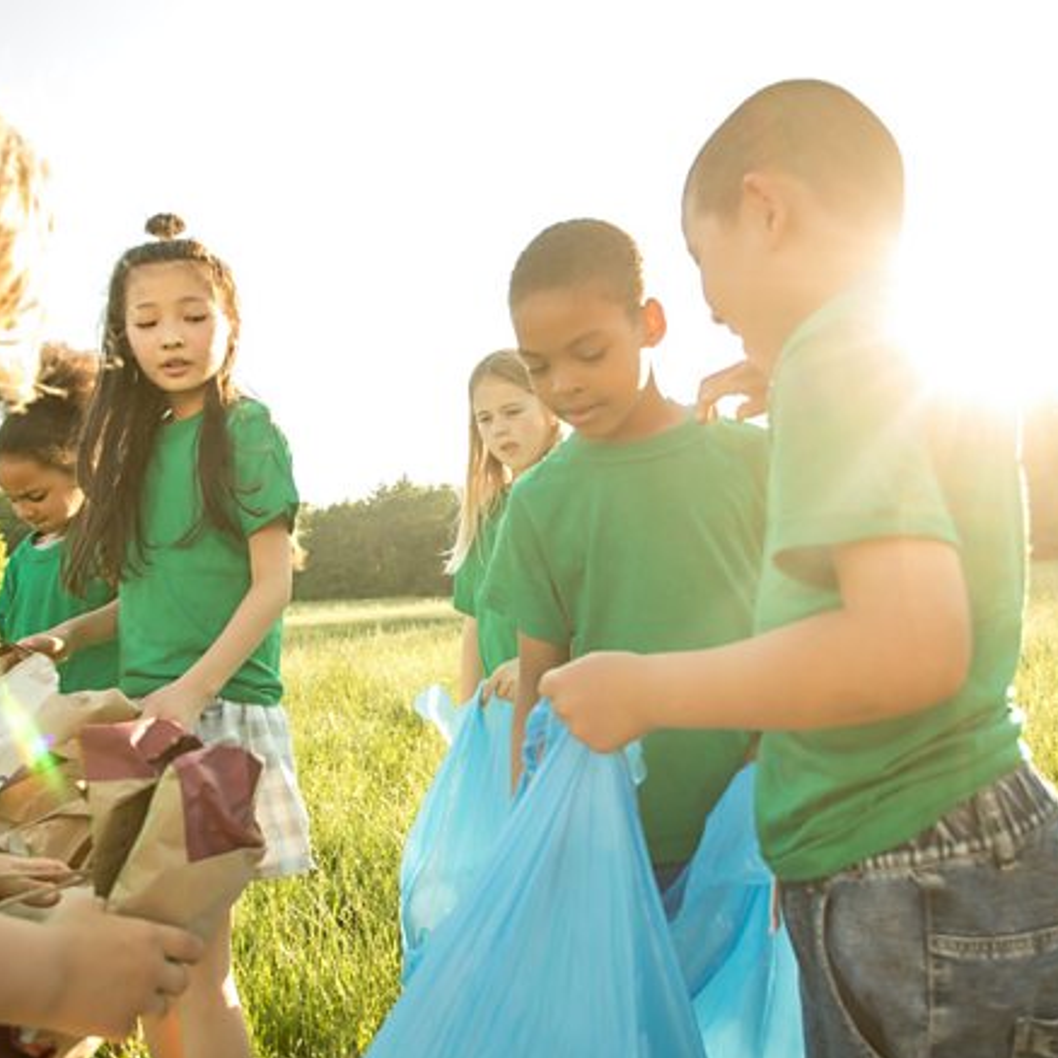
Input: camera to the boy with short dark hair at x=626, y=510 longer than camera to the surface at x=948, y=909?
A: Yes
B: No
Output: A: Yes
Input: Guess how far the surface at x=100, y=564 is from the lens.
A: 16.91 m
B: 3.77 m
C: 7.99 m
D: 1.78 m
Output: D: 1.78 m
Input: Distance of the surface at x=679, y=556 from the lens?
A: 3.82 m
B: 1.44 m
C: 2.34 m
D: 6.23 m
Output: B: 1.44 m
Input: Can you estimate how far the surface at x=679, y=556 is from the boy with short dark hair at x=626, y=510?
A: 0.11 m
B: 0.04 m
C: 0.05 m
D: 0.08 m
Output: D: 0.08 m
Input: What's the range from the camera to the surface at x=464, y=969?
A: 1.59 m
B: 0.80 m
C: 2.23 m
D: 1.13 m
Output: D: 1.13 m
